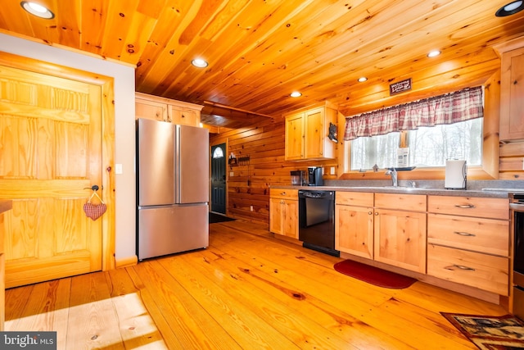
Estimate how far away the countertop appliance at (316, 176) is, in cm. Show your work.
Opposite edges: (315, 166), (315, 185)
Actual span ~ 31.4 cm
Span in pixels = 185 - 166 = 19 px
Focal length ~ 240 px
Distance = focal length * actual span / span in pixels = 240 * 31.4 / 19 = 396.6 cm
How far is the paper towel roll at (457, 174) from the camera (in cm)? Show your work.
Opposite edges: (455, 159), (455, 189)
Actual span ~ 30.9 cm
Span in pixels = 189 - 159 = 30 px
Distance = focal length * actual span / span in pixels = 240 * 30.9 / 30 = 247.2 cm
